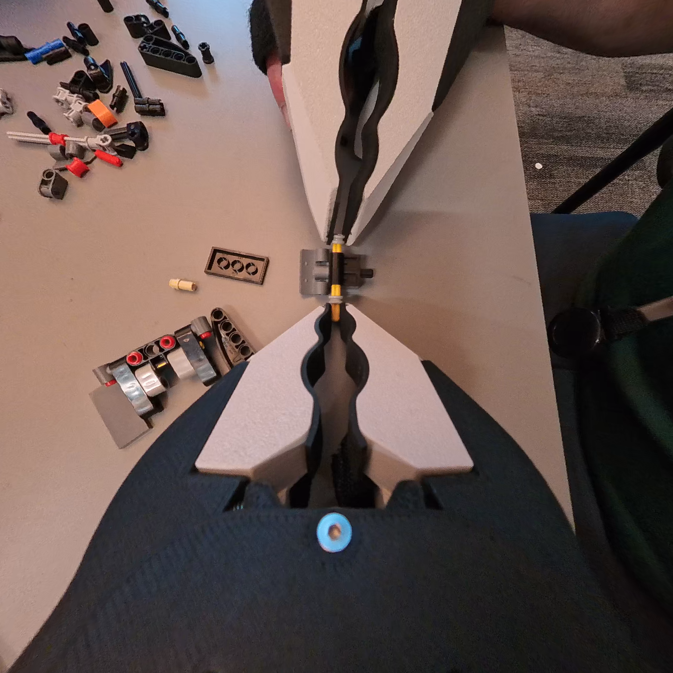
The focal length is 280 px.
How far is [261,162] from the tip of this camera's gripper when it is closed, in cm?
10.5

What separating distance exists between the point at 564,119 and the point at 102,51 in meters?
1.570

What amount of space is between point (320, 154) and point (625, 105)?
1795 mm

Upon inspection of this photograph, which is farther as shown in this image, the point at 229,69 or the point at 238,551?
the point at 229,69

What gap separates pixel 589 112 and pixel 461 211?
62.41 inches

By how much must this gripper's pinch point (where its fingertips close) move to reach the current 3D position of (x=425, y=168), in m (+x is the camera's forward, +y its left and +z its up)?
(0.025, -0.055, 0.090)

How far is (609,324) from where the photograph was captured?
0.152 meters

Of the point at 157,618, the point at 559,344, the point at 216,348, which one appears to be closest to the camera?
the point at 157,618

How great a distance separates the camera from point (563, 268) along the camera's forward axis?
0.873 feet

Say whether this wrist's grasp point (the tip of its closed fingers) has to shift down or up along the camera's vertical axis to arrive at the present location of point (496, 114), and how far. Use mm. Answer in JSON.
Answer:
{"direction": "up", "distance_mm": 132}

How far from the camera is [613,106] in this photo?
3.765ft

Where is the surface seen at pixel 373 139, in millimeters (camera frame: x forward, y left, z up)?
(122, -16, 85)

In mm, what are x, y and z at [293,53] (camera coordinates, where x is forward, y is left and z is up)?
(101, 15, 101)

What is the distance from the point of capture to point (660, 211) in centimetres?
18.3

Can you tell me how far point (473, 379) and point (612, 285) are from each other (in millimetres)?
152

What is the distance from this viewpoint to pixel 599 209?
1036 mm

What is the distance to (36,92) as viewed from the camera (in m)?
0.181

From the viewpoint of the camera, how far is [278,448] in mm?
67

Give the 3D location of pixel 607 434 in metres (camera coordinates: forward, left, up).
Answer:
(0.177, -0.171, -0.062)

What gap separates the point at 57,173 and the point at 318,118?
161 mm

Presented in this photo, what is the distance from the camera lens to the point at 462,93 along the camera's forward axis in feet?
0.625

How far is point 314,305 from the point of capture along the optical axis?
0.509 feet

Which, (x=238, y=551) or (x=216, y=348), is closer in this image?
(x=238, y=551)

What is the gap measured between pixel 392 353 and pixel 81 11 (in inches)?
12.60

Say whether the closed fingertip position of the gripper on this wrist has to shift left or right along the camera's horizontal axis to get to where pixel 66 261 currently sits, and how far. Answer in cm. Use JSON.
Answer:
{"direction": "left", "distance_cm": 15.0}

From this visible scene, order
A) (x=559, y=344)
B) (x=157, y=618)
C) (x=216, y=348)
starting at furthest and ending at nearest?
(x=559, y=344), (x=216, y=348), (x=157, y=618)

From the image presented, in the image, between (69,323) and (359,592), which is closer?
(359,592)
